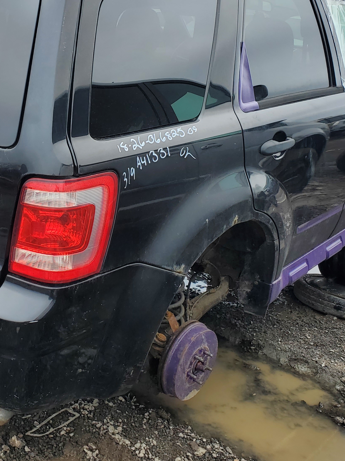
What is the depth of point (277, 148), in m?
2.199
